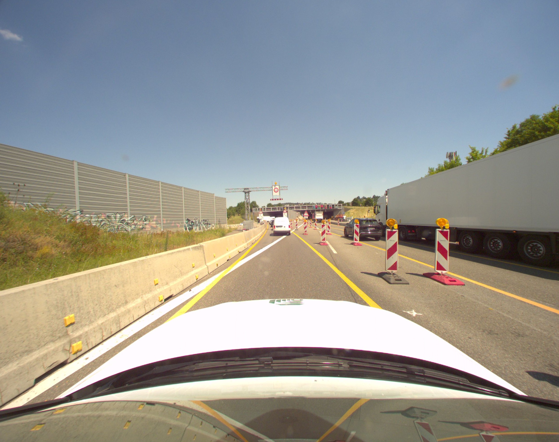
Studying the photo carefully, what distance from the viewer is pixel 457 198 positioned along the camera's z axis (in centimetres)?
998

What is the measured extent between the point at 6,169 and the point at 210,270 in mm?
13829

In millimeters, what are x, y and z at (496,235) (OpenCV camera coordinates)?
(9105, 669, 8957)

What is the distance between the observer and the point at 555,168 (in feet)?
20.4

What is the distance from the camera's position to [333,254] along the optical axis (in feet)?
29.8

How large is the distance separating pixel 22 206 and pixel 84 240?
3.95 meters

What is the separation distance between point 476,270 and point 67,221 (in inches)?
614

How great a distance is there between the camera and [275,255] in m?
9.05

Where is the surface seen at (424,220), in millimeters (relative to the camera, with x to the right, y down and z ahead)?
(8436, 28, 12514)

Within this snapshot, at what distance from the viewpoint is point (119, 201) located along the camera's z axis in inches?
688

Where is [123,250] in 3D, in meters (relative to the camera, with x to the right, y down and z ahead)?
(-6.79, 1.28, 8.89)

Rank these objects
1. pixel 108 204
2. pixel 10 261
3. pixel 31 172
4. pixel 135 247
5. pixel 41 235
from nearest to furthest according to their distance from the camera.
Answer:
pixel 10 261, pixel 41 235, pixel 135 247, pixel 31 172, pixel 108 204

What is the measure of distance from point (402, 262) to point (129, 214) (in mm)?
20886

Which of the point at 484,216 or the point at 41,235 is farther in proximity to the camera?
the point at 484,216

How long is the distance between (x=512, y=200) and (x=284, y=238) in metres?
13.2

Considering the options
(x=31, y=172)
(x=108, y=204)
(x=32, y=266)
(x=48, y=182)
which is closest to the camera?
(x=32, y=266)

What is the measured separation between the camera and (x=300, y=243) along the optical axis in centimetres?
1376

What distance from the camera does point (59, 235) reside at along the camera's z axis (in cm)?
778

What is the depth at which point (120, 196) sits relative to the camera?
57.6 feet

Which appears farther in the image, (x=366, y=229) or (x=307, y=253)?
(x=366, y=229)

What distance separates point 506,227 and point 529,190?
4.64ft

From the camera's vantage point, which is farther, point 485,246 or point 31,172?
point 31,172

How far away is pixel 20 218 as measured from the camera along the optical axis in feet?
23.1
